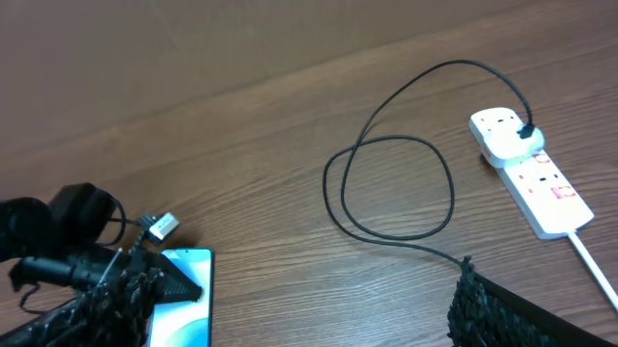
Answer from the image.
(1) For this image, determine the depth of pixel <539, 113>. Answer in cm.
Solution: 49.0 centimeters.
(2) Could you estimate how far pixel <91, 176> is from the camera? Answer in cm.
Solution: 66.7 centimeters.
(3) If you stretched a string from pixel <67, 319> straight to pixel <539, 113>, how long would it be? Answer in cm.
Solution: 60.9 centimeters.
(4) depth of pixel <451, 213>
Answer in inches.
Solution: 17.3 inches.
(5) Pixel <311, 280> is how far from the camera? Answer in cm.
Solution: 44.1 centimeters.
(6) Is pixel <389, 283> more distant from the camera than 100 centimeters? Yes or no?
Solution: No.
